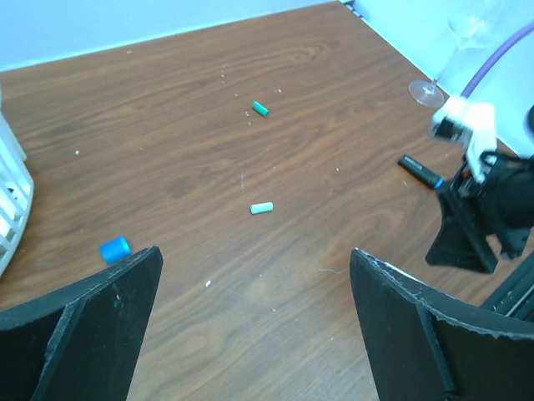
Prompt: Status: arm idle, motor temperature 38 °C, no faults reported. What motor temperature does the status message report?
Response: The status message reports a motor temperature of 38 °C.

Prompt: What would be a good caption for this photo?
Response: A robot gripper reaches over a wooden table with a few small objects scattered on it.

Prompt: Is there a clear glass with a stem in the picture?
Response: Yes, a clear stemmed glass stands near the top right.

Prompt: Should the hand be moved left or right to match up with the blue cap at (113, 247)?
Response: left

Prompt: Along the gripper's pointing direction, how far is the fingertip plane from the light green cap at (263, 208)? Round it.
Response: 22 cm

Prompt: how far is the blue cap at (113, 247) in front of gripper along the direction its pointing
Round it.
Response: 14 cm

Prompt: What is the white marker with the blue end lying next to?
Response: The marker with the blue end is black, not white, and it lies next to the other robot gripper on the right.

